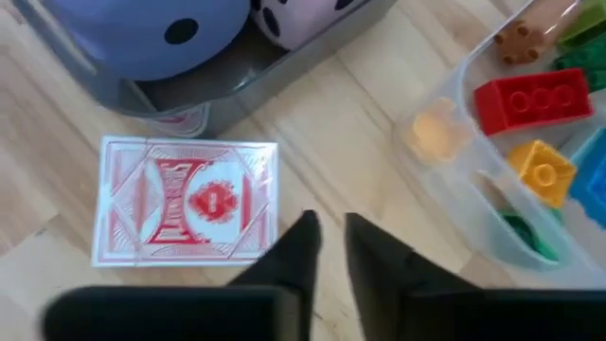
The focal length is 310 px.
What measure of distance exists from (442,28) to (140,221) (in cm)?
23.1

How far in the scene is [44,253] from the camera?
164mm

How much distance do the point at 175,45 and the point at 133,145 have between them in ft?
0.18

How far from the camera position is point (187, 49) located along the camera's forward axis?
0.15m

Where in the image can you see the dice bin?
(237, 80)

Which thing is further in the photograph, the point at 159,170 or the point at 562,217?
the point at 562,217

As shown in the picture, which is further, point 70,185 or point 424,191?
point 424,191

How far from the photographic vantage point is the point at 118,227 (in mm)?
154

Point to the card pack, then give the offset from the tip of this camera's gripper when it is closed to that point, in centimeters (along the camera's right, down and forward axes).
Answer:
[185,201], offset (-7.2, -0.4, 5.1)

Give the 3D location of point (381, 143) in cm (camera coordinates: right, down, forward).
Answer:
(5.1, -1.9, 20.2)

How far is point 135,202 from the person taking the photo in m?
0.16

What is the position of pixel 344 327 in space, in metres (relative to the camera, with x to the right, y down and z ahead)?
(0.025, 0.092, 0.183)

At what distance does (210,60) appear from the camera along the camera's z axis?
19.0 centimetres

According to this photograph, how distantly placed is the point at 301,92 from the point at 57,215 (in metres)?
0.16

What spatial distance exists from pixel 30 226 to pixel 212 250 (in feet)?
0.33

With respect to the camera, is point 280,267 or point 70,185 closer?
point 280,267

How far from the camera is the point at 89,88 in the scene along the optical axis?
0.581ft

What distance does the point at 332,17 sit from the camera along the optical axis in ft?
0.48

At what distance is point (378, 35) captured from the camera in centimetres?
21.1

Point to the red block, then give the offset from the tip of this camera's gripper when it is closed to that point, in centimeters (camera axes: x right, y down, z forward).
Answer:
(521, 102), offset (12.6, -6.2, 8.3)
